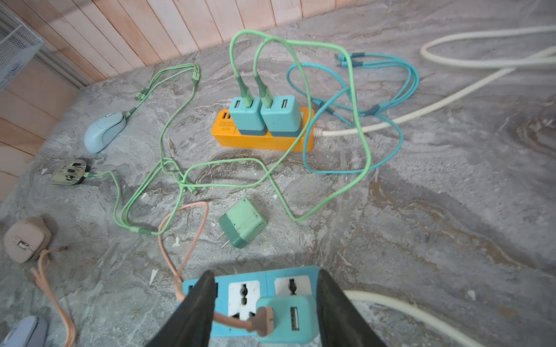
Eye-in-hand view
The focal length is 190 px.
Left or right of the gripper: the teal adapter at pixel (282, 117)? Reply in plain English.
Should be right.
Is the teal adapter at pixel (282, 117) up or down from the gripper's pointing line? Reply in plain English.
For pointing at the teal adapter at pixel (282, 117), the required vertical shift in the tool frame is up.
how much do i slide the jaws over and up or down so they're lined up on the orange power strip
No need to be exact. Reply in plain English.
Just 0.07 m to the left and 0.00 m up.
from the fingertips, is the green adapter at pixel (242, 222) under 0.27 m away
Yes
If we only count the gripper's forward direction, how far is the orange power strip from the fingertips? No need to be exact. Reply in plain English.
Estimated 0.23 m.
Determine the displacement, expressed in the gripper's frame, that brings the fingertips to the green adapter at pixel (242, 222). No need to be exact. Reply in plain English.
The TCP reaches the green adapter at pixel (242, 222) after a tool-frame translation of 0.03 m to the left, 0.07 m down and 0.12 m forward.
